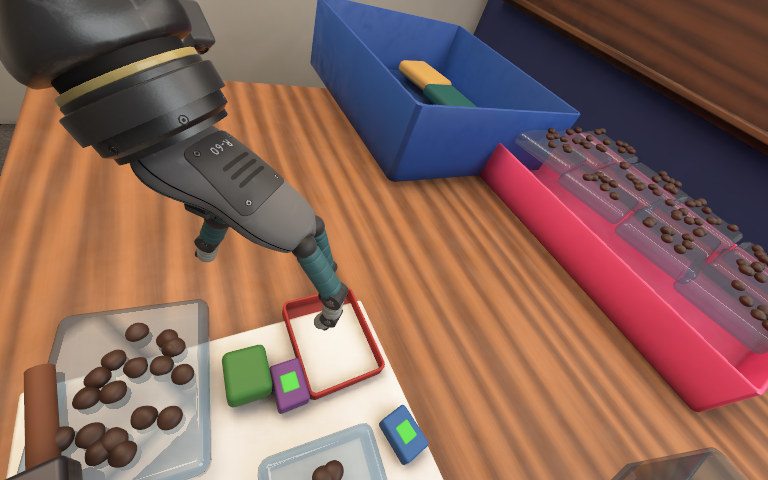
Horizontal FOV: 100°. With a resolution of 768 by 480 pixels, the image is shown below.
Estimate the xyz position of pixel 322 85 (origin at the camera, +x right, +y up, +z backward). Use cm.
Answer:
(-37.5, 94.3, -196.8)

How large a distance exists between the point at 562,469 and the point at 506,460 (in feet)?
0.28

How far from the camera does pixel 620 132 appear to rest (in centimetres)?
151.5

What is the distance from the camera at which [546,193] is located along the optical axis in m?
0.75

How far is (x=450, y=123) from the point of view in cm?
71.4

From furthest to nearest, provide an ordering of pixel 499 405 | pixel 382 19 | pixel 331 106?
pixel 382 19 > pixel 331 106 > pixel 499 405

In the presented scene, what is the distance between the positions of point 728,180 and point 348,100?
4.812ft

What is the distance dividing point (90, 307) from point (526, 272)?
749 mm

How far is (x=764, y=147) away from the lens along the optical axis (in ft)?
3.66

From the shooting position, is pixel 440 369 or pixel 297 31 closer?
pixel 440 369

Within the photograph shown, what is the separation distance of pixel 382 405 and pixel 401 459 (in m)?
0.07

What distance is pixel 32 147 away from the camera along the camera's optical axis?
0.56m

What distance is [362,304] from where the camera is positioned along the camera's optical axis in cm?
52.7

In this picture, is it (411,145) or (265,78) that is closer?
(411,145)

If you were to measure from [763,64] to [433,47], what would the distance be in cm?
111.3

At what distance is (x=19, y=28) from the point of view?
0.334 feet

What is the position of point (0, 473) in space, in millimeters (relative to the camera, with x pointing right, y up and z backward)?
(-360, -219, -302)

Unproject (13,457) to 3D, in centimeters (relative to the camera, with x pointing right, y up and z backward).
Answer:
(-35.2, -20.6, -30.6)

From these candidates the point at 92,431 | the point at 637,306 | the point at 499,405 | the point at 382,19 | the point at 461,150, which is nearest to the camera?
the point at 92,431

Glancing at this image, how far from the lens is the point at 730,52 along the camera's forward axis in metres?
1.15

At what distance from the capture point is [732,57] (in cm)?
114.6

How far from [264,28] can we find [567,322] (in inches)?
72.38

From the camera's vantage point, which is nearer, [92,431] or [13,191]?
[92,431]
